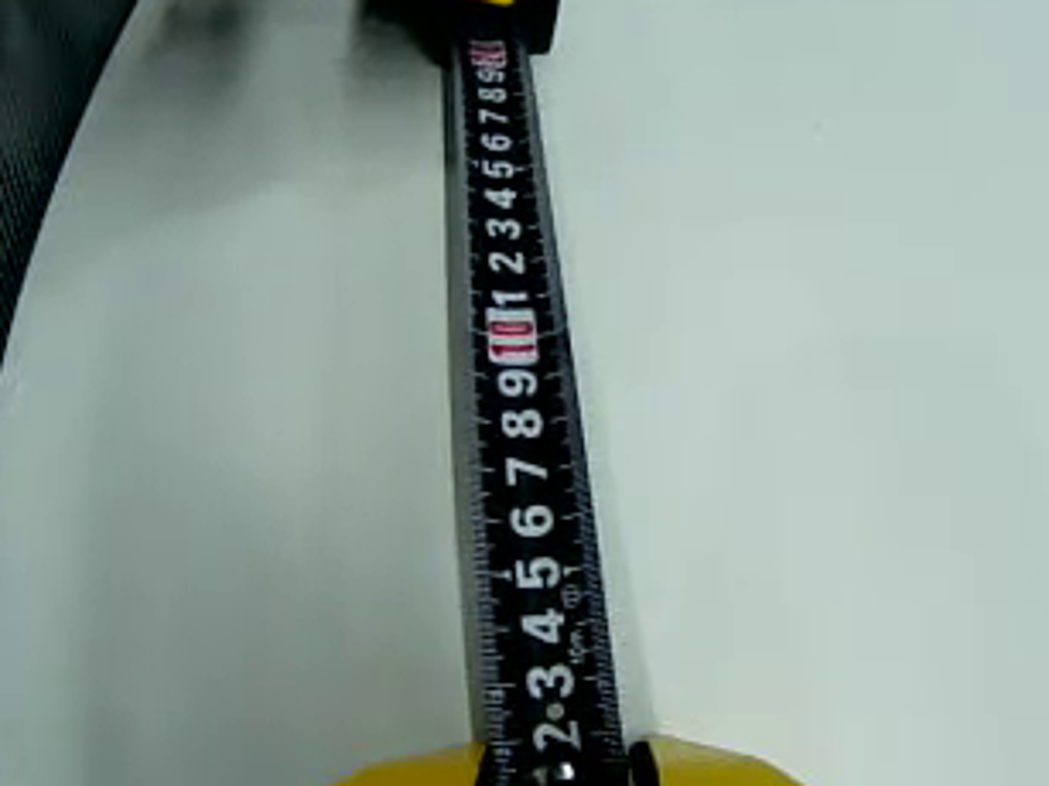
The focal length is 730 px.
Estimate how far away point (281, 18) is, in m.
0.23
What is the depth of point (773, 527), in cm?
14.1
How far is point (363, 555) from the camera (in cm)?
14.4
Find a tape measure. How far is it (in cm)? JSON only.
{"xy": [541, 657], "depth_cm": 11.8}
